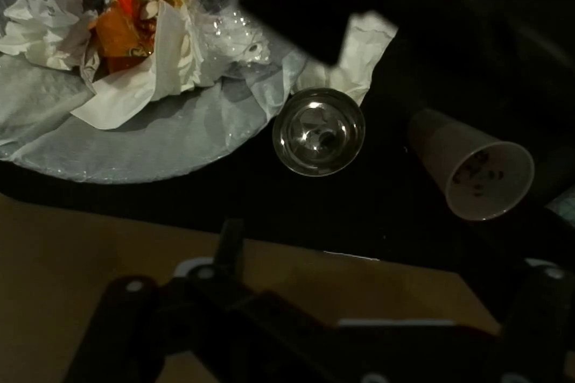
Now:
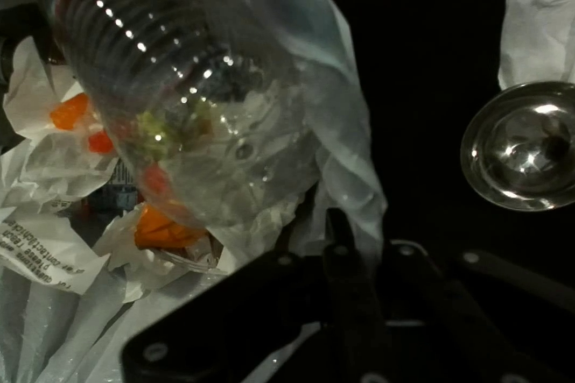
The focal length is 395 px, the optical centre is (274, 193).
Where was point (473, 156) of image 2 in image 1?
[283, 148]
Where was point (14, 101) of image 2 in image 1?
out of view
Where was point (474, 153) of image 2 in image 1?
[282, 145]
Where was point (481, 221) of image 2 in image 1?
[300, 193]
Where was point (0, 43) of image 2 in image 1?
out of view
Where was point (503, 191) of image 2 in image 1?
[306, 168]
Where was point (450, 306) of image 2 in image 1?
on the gripper
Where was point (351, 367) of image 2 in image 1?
on the gripper
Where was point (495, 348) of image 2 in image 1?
on the gripper
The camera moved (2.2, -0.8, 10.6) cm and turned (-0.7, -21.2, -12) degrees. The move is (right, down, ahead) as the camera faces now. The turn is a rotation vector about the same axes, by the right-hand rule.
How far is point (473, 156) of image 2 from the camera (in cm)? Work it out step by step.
Match in image 1: (283, 148)
Lens distortion: small
With the camera's turn undone = (283, 148) rotated by (0.7, 21.2, 12) degrees = (448, 158)
Disparity in x = 448 - 473 = -25 px
Pixels from centre = 448 - 274 = 174 px
Depth = (focal length · move right - pixels from centre · move ahead) / disparity = (395 · 2.2 - 174 · 10.6) / (-25) = (869 - 1844.4) / (-25) = -975.4 / (-25) = 39.0 cm
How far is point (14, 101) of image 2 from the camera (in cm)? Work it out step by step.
Match in image 1: out of view, so can't triangulate
Estimated depth ≈ 22.1 cm
